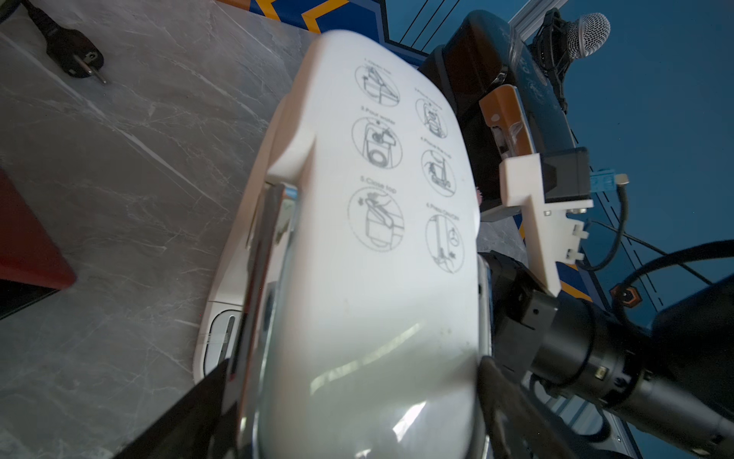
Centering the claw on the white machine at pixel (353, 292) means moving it 0 cm left and 4 cm up.
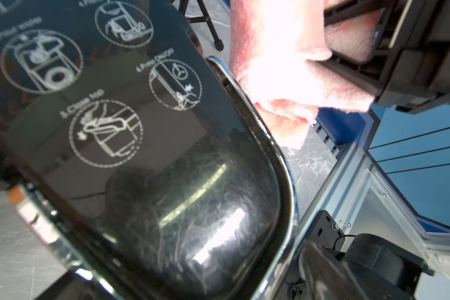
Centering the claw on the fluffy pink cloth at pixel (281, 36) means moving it 5 cm right and 9 cm up.
